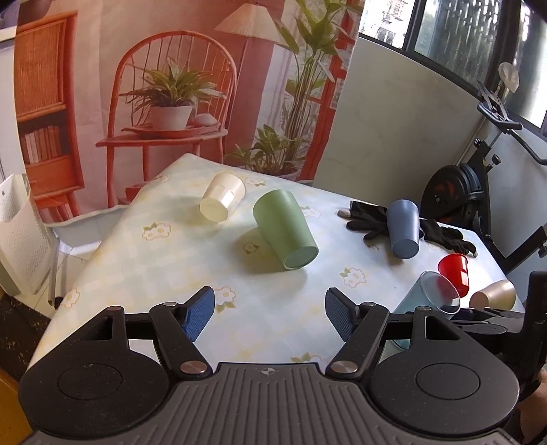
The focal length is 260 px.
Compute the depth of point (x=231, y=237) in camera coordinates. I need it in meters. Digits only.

0.369

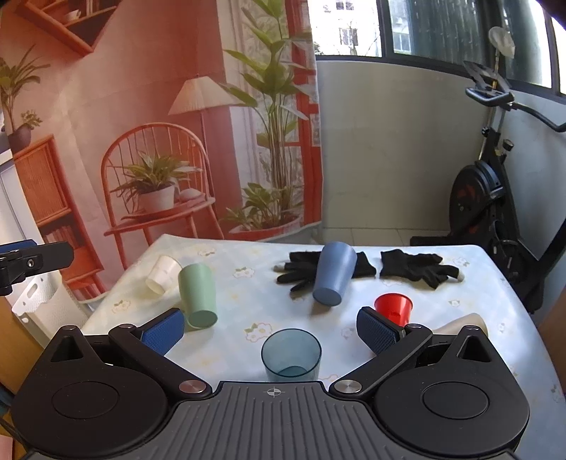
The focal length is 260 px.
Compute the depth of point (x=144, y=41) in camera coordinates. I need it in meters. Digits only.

0.569

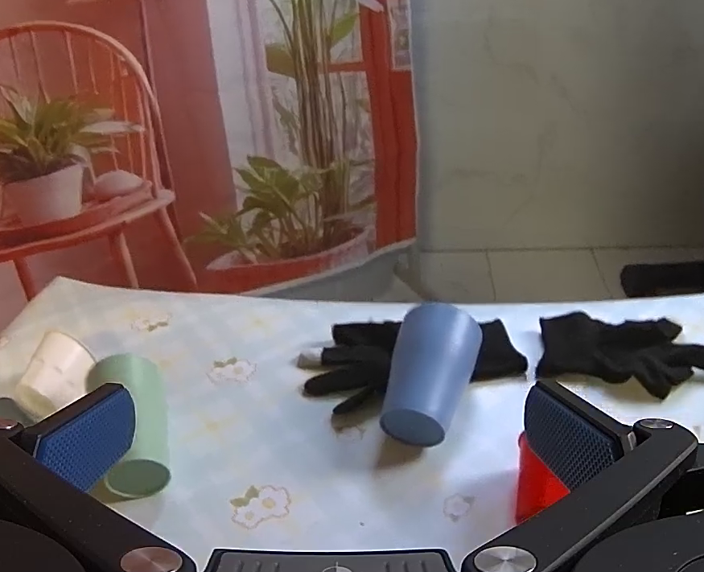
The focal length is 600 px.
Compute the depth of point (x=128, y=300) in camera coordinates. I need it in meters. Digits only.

0.647

